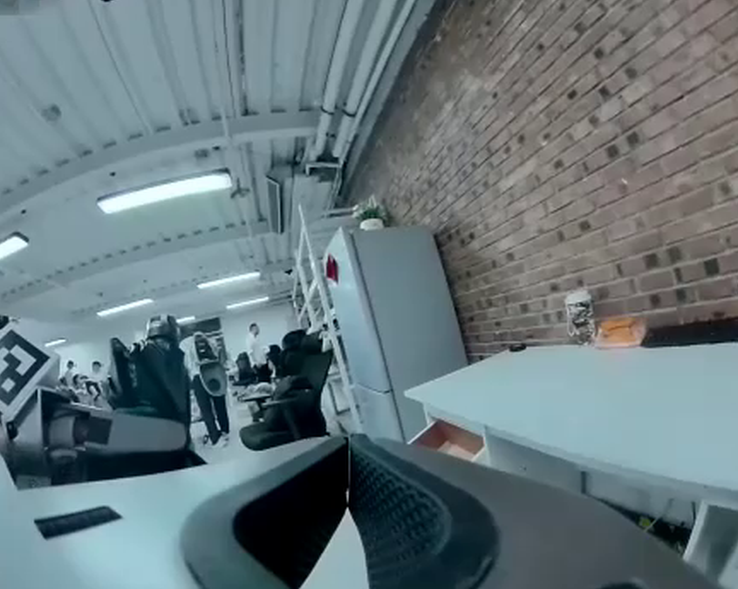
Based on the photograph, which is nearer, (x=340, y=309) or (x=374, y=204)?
(x=340, y=309)

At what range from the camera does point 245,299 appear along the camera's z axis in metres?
4.033

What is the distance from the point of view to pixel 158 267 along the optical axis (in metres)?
3.298

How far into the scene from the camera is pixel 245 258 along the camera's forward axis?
4.051 m

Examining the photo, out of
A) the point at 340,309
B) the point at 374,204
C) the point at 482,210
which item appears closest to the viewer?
the point at 482,210

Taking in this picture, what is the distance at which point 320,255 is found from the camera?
177.7 cm

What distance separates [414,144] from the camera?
4.847 ft

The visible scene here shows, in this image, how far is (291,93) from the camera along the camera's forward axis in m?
1.692

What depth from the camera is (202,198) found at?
2544 millimetres

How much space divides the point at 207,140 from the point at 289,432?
2.212 m

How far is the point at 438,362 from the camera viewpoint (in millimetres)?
1281

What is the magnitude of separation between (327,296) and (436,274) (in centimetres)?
73.5

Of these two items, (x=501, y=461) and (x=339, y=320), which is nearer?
(x=501, y=461)

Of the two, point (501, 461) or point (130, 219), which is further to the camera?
point (130, 219)

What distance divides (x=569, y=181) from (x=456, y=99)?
695mm

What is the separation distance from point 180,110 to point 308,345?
82.82 inches

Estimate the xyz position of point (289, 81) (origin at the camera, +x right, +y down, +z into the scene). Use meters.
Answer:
(-0.555, -1.602, 1.579)

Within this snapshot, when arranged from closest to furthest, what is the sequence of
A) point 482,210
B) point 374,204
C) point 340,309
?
point 482,210 → point 340,309 → point 374,204

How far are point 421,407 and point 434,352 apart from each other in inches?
11.10

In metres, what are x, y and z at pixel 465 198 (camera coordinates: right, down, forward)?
(0.481, -0.476, 1.225)

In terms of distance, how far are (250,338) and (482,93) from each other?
4033mm

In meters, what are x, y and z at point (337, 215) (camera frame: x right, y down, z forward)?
(-0.237, -0.605, 1.935)

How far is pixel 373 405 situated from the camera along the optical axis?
1.333 m
